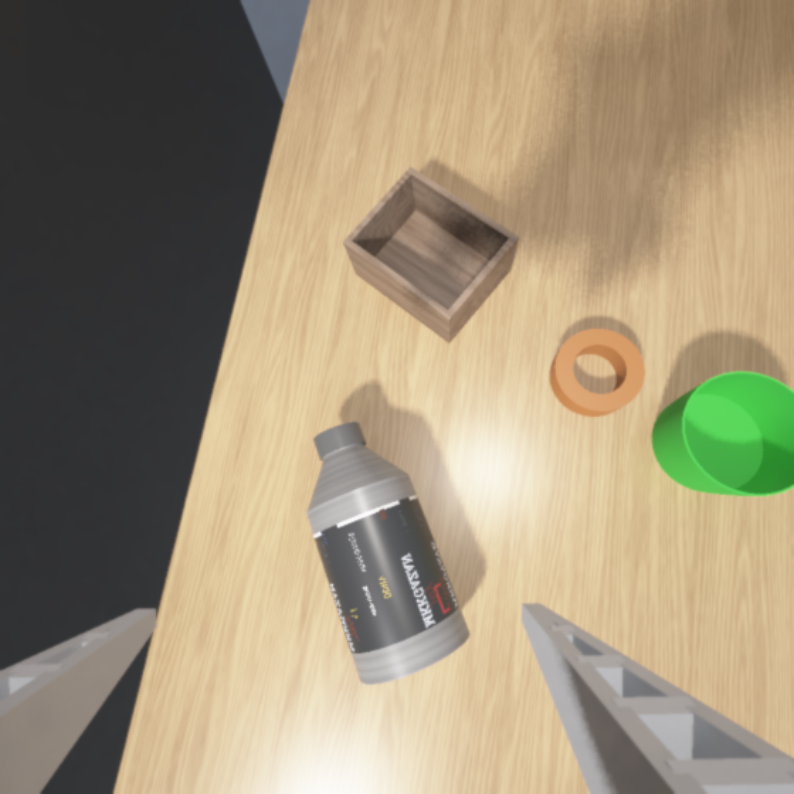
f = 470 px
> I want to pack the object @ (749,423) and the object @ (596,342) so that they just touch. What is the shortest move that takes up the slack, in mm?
19
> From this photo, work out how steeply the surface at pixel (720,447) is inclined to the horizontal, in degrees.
0
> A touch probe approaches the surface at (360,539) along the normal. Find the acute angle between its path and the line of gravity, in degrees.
2
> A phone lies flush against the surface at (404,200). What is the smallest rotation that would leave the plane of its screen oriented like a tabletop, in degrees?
90
